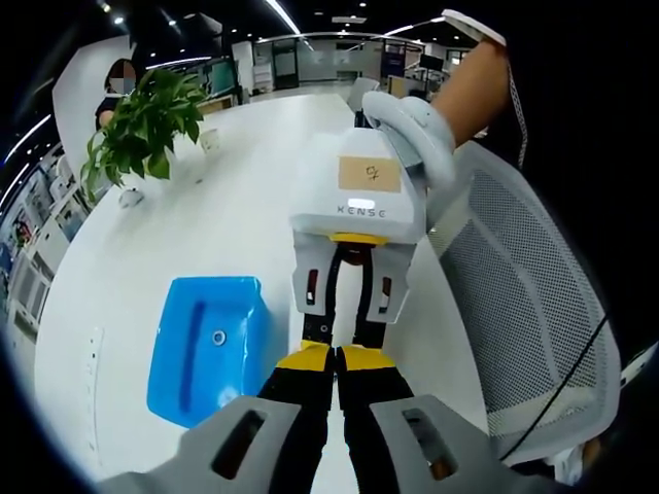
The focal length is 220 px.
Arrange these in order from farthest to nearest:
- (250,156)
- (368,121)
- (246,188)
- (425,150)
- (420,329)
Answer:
(250,156) → (246,188) → (420,329) → (368,121) → (425,150)

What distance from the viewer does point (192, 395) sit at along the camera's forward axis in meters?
0.17

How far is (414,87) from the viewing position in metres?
3.70

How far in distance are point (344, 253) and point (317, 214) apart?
0.07 metres

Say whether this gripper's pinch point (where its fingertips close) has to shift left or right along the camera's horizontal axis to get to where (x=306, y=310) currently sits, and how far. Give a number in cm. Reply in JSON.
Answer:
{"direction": "left", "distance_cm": 2.4}

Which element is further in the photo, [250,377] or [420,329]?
[420,329]

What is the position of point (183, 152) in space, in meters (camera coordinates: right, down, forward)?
(-0.595, -0.381, 0.655)

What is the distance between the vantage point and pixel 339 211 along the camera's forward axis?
0.08m

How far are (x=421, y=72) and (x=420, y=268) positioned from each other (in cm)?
585.9

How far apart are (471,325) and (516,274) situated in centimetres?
10.6

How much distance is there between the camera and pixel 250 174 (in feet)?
1.53

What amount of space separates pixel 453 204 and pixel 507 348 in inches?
9.44

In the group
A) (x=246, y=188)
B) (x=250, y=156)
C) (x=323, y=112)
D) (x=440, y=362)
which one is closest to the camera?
(x=440, y=362)

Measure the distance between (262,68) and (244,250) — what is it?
254.14 inches

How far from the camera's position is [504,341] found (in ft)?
0.66

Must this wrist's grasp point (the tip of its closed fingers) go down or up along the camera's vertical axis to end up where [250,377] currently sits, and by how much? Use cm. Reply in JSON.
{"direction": "down", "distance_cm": 5.7}

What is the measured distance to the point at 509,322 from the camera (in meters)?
0.20

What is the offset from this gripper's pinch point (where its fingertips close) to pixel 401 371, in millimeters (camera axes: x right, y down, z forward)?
(68, 71, 80)

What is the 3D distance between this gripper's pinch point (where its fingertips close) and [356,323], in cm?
4.5

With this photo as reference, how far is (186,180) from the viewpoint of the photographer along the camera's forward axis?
0.48 m

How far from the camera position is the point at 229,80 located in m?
1.11

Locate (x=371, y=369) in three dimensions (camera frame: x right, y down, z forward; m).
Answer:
(0.016, 0.051, 0.080)

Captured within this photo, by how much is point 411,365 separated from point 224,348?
0.690 feet

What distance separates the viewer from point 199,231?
0.34 meters

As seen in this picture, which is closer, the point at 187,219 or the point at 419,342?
the point at 419,342

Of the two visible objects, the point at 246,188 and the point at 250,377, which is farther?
the point at 246,188

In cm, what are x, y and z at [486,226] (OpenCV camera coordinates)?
(22.7, -3.2, 26.3)
